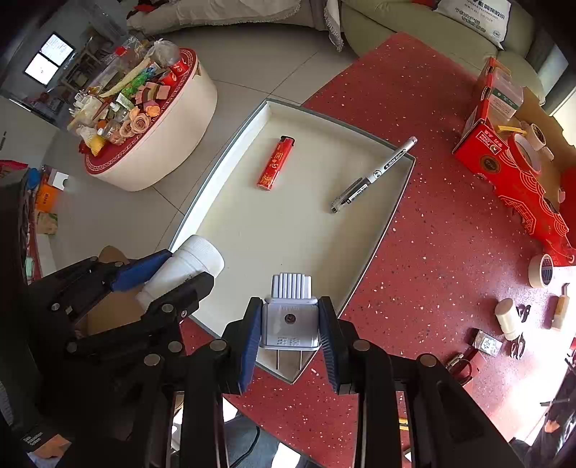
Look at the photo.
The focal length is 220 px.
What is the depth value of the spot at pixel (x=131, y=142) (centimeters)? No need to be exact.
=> 63 centimetres
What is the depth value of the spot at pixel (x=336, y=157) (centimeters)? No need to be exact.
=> 26 centimetres
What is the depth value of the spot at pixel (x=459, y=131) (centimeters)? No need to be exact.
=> 23 centimetres
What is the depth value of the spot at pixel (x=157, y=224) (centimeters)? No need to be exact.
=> 96 centimetres
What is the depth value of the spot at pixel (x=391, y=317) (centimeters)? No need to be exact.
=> 23 centimetres
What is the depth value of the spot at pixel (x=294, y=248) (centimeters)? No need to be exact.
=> 25 centimetres
